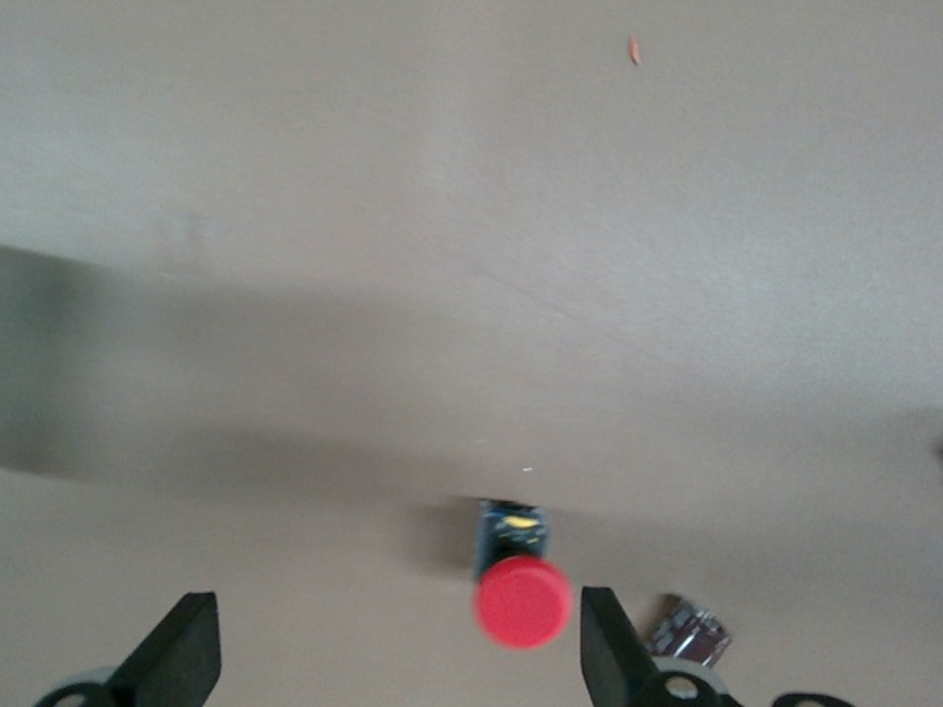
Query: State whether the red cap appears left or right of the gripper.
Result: right
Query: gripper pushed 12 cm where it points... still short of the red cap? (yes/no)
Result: no
